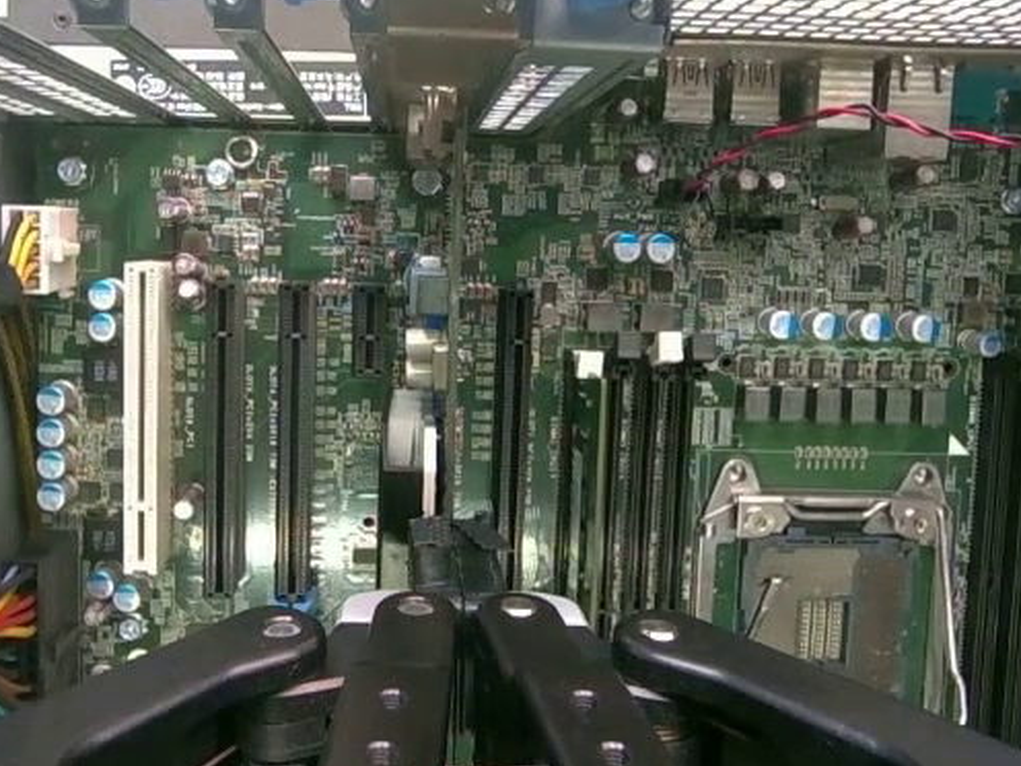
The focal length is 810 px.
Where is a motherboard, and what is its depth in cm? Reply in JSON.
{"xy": [696, 388], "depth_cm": 23.4}
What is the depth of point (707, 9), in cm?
17.1
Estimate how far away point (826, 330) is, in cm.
22.7
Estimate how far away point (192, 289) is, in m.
0.22
